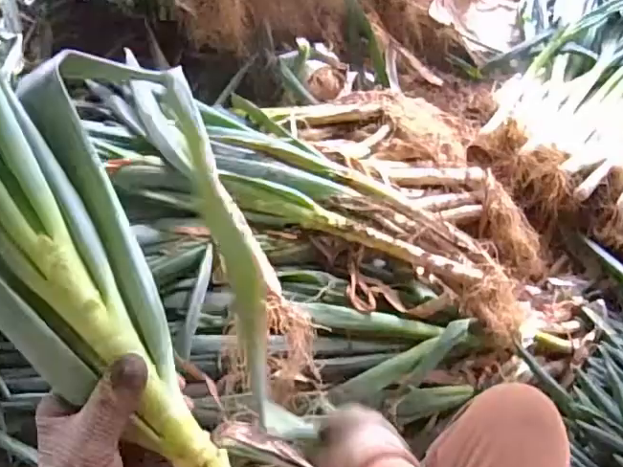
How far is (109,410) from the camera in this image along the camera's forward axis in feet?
0.969

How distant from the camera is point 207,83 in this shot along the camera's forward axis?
4.424 feet

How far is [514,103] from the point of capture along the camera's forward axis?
1.296m

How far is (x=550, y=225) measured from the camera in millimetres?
1218
